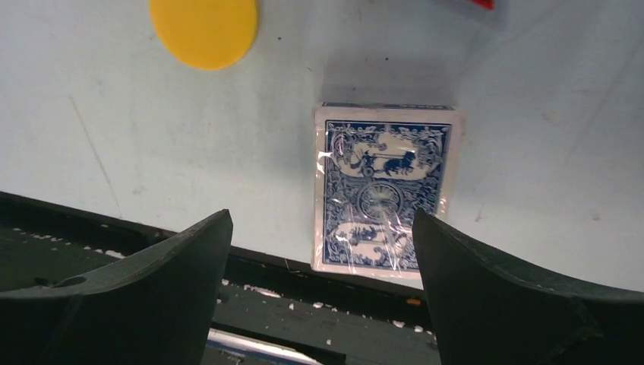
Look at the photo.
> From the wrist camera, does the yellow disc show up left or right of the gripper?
Left.
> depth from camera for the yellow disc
14.9 centimeters.
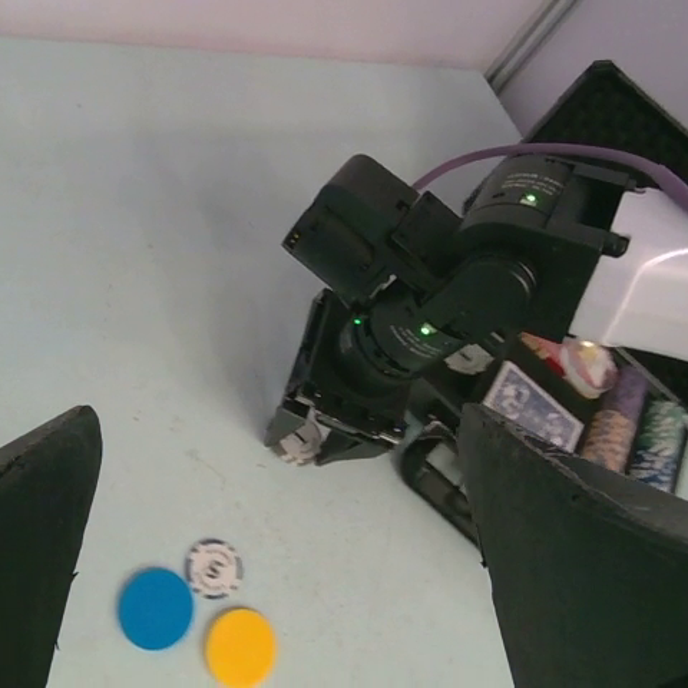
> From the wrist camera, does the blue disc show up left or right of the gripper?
Left.
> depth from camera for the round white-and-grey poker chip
43.4 centimeters.
